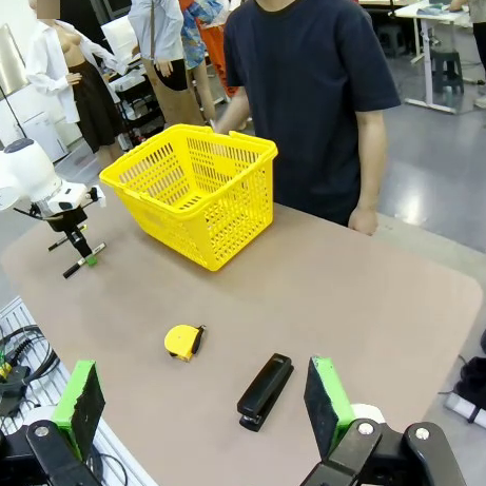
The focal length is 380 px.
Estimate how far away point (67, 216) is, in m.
0.830
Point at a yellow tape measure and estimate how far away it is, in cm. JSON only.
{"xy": [182, 342], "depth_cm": 64.4}
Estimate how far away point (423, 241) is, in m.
1.841
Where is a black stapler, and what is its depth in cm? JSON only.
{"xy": [267, 391], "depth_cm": 51.1}
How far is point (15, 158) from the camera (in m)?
0.724
